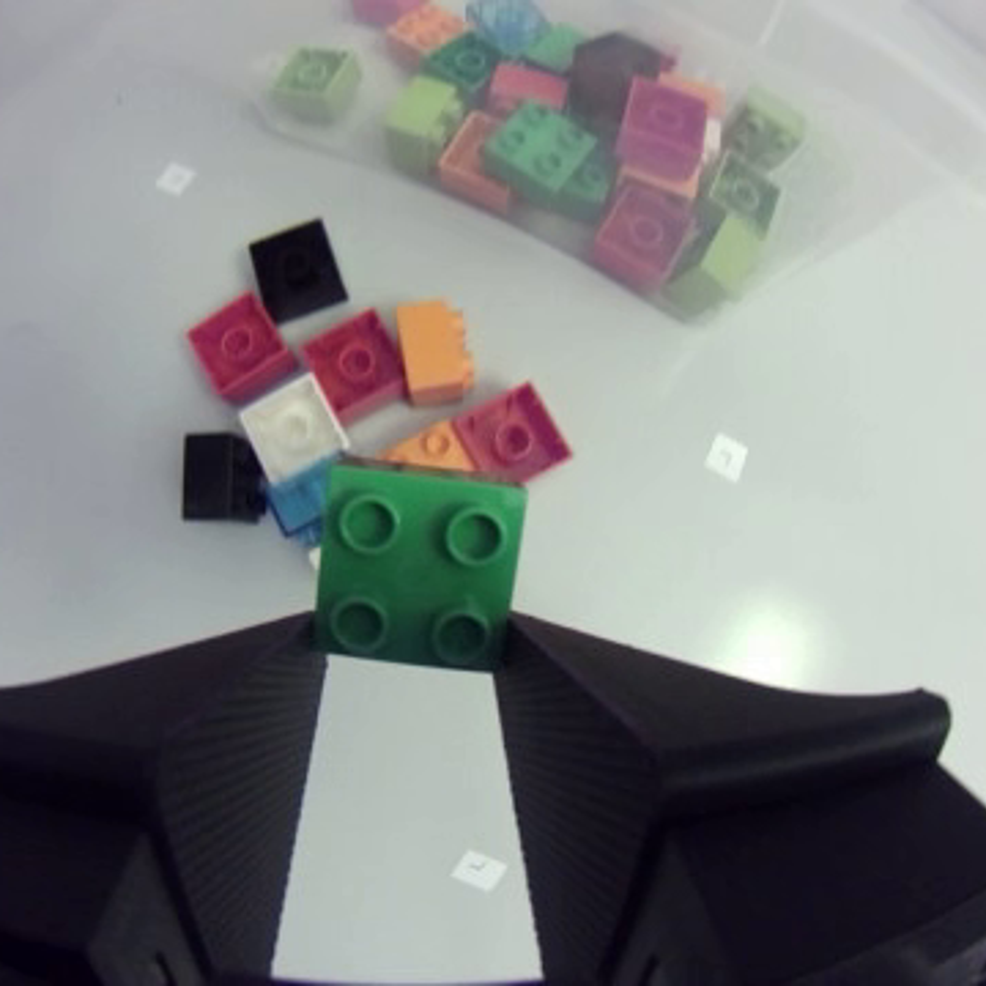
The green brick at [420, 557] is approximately 2.9 cm in width.
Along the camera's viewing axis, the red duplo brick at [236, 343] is 23.5 cm out.
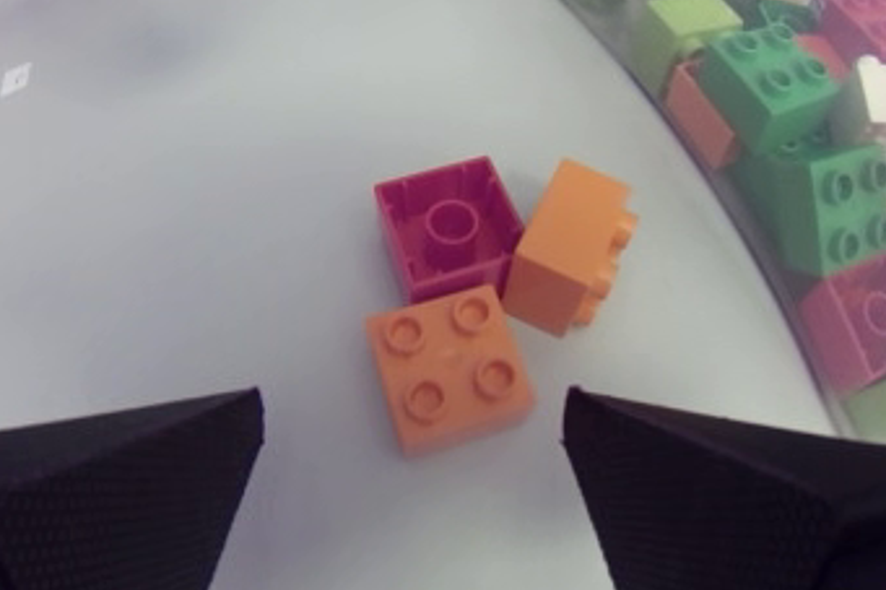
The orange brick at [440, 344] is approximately 3.1 cm in width.
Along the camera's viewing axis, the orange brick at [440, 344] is 13.2 cm out.
